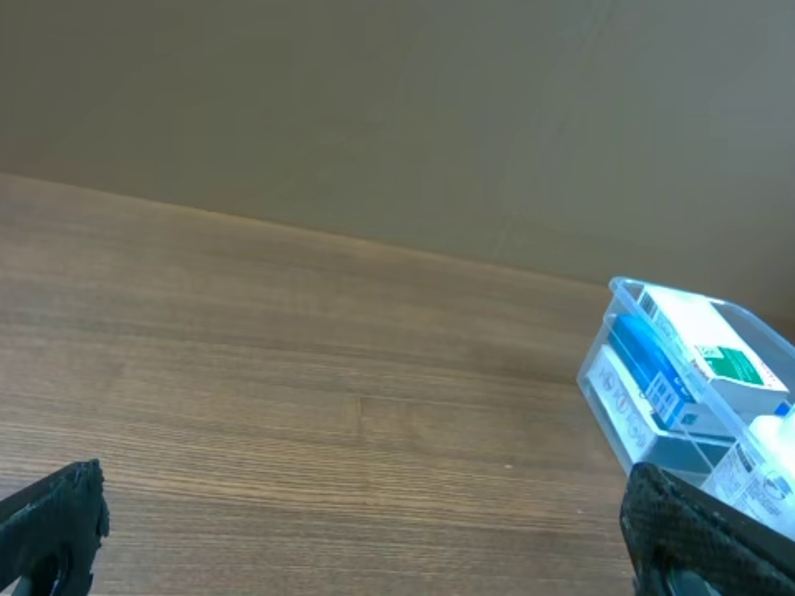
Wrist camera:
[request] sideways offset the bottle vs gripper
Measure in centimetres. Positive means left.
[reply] -21.6
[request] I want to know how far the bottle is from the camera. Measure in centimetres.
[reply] 28.0
